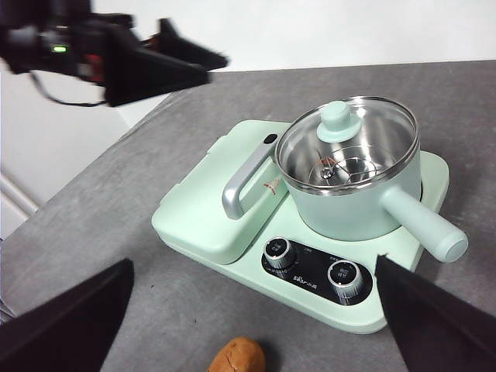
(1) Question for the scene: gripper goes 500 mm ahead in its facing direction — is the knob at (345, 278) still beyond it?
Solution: No
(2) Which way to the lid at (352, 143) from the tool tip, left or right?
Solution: Should be right.
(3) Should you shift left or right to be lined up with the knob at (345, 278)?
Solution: Easy: right.
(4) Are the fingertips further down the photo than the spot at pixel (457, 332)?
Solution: No.
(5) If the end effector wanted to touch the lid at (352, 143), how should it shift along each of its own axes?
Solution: It's 107 mm to the right, 25 mm down and 271 mm forward in the gripper's frame.
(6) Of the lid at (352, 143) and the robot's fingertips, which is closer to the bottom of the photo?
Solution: The robot's fingertips are closer to the bottom edge than the lid at (352, 143).
